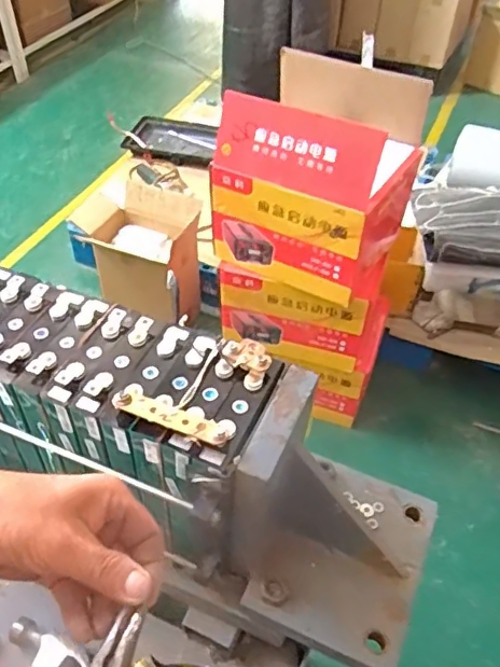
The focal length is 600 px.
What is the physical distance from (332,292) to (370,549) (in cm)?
79.2

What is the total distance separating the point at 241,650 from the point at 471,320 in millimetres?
1428

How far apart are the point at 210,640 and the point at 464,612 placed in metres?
0.940

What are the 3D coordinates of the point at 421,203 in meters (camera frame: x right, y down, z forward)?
(0.508, -0.385, 1.816)

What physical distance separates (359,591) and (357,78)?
1.049 meters

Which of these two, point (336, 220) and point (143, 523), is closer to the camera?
point (143, 523)

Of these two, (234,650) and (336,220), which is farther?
(336,220)

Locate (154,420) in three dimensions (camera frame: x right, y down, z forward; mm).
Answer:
(-81, 74, 506)

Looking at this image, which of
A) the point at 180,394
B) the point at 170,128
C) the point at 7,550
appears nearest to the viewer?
the point at 7,550

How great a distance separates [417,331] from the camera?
70.42 inches

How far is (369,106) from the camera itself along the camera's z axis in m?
1.296

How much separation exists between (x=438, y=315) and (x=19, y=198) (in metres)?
1.752

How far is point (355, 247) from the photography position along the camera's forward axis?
1.234 metres

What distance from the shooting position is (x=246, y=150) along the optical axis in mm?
1240

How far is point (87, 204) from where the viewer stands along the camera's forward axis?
2.018 meters

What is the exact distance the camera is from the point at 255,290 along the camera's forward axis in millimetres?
1436

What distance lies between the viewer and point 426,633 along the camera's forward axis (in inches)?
52.56

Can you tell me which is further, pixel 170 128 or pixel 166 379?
pixel 170 128

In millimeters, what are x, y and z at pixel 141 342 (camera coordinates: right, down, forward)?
(-106, 8, 582)

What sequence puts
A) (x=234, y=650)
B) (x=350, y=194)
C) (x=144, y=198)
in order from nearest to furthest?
1. (x=234, y=650)
2. (x=350, y=194)
3. (x=144, y=198)

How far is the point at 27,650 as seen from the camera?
2.134ft

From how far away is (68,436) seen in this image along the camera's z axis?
56.9 centimetres

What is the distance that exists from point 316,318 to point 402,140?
43.0cm
